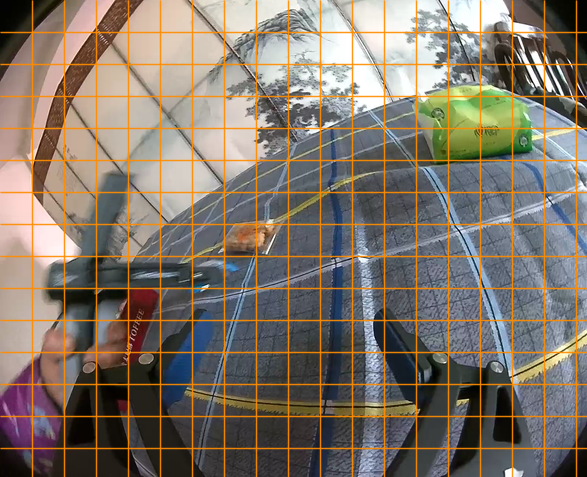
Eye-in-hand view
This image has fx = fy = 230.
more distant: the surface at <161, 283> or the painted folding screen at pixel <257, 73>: the painted folding screen at pixel <257, 73>
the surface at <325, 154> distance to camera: 37.3 cm
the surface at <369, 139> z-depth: 32.8 cm
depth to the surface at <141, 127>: 89.7 cm
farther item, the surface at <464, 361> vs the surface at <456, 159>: the surface at <456, 159>
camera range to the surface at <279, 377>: 13.9 cm
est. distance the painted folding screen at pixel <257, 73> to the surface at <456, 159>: 91.3 cm
